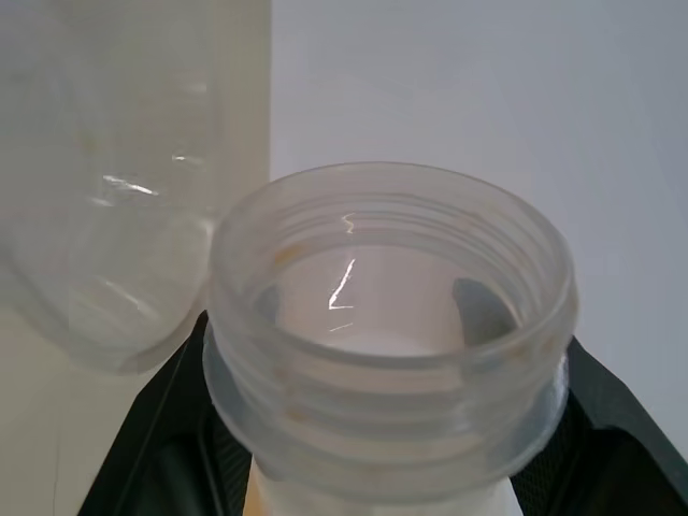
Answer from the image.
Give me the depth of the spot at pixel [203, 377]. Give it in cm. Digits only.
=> 6.6
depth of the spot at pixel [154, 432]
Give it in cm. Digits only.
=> 6.0
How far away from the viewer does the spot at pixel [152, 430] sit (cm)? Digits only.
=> 6.1
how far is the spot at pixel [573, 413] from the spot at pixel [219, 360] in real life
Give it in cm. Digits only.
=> 5.6
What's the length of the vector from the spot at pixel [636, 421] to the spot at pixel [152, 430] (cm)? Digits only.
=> 7.2
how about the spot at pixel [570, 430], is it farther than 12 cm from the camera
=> No.
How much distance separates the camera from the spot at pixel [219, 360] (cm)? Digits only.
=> 6.9
